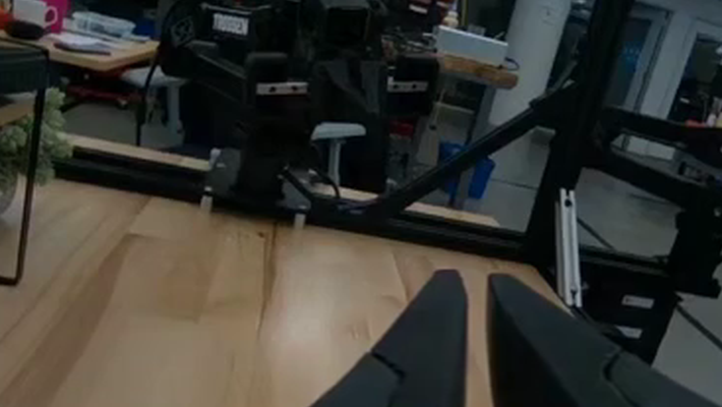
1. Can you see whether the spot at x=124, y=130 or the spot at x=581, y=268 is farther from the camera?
spot at x=124, y=130
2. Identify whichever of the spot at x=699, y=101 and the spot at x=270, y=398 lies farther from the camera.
spot at x=699, y=101
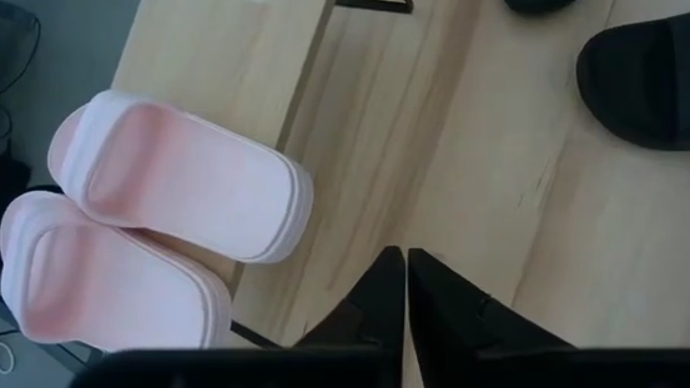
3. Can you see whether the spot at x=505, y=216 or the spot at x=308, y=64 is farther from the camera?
spot at x=505, y=216
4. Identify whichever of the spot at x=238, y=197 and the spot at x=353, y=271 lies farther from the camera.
spot at x=353, y=271
